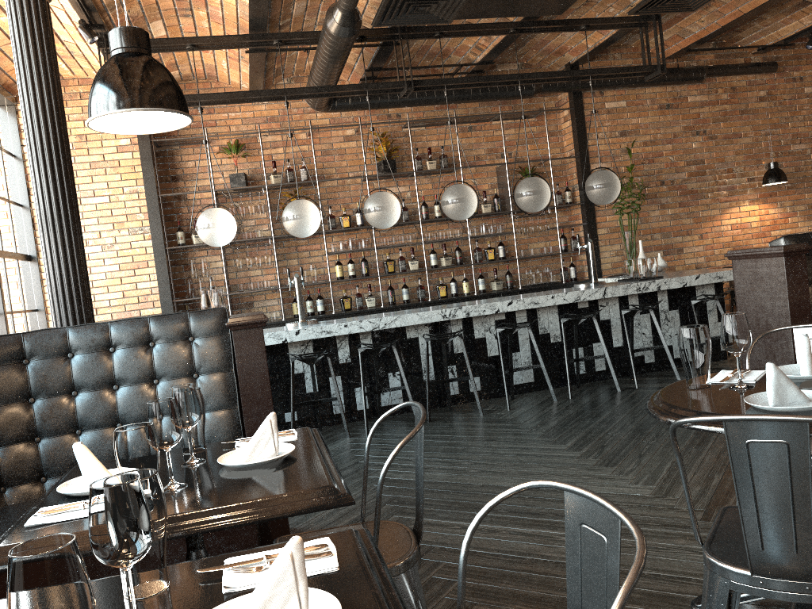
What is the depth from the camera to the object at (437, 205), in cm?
837.5
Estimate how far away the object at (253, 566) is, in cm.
129.0
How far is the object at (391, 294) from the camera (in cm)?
821.5
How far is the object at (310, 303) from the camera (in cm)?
807.0
